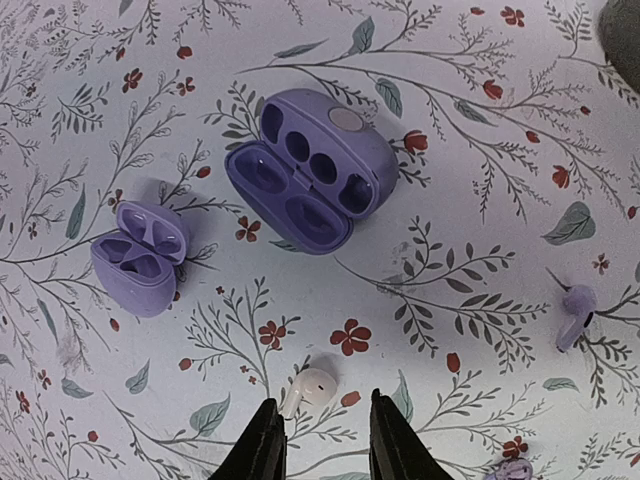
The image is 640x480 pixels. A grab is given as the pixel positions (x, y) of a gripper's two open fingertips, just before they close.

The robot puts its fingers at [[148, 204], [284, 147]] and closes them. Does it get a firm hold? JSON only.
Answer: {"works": false, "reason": "finger_hits_object"}

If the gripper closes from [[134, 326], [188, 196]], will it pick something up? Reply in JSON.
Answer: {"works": true}

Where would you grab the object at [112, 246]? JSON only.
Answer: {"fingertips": [[149, 335], [157, 183]]}

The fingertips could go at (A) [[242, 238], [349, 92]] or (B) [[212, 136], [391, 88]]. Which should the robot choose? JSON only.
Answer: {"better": "A", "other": "slips"}

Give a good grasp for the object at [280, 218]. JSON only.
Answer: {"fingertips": [[251, 117], [386, 242]]}

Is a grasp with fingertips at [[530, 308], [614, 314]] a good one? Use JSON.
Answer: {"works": true}

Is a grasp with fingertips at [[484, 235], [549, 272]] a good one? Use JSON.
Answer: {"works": false, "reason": "misses"}

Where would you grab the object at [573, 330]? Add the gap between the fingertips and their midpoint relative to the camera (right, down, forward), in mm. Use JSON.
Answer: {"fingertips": [[544, 304], [593, 329]], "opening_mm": 35, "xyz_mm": [119, 38, 129]}

